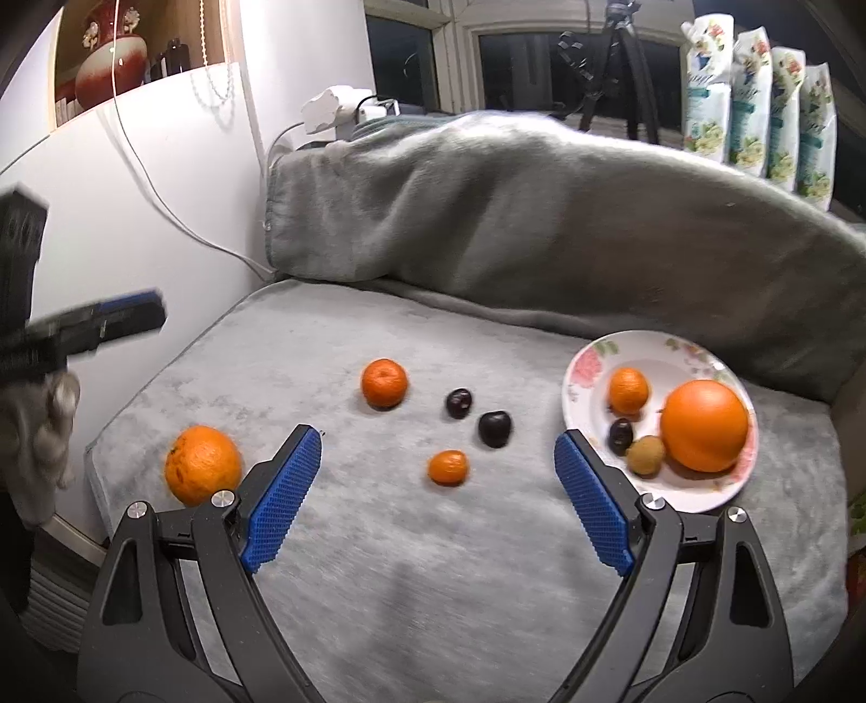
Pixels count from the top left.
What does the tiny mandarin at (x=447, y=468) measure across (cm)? Approx. 2.9 cm
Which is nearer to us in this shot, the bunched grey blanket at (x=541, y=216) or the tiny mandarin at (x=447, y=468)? The tiny mandarin
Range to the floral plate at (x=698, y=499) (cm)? Approx. 14.6 cm
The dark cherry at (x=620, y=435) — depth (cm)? Approx. 20.5 cm
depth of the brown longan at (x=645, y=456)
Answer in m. Approx. 0.184 m
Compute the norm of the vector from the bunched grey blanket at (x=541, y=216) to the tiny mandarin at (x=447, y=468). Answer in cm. Approx. 22.0 cm
